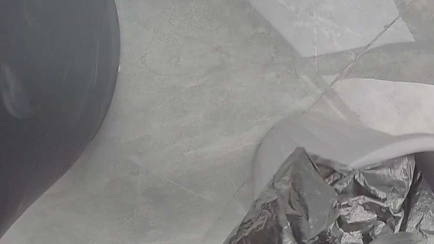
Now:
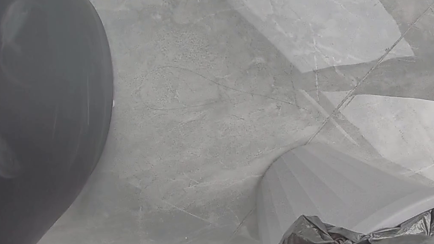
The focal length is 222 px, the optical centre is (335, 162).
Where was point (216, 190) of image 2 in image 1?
[214, 156]
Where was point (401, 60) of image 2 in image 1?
[399, 37]
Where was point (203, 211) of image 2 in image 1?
[201, 176]
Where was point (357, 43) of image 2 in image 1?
[356, 18]
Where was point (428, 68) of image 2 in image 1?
[426, 47]
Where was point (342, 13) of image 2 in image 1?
out of view
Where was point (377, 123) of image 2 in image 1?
[373, 98]
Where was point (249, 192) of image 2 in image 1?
[246, 158]
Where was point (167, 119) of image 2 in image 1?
[170, 84]
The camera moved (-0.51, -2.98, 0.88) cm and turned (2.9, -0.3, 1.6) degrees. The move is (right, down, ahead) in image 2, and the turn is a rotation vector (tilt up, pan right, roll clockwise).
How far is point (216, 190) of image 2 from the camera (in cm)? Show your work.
In image 1: (214, 156)
Lens distortion: too large to triangulate
Depth by eye ≈ 29.7 cm
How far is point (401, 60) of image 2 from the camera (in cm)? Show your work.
In image 1: (399, 37)
Lens distortion: too large to triangulate
Depth by eye ≈ 36.0 cm
